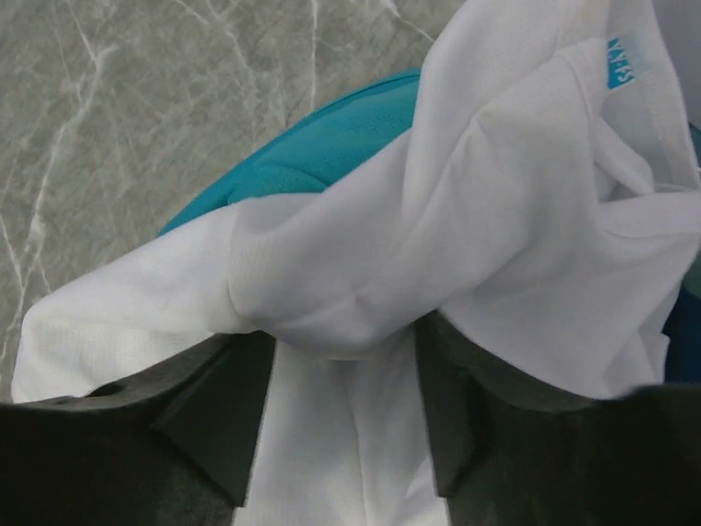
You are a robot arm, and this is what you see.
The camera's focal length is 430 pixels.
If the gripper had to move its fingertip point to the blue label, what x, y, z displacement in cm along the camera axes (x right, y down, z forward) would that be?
[10.2, -8.7, 0.8]
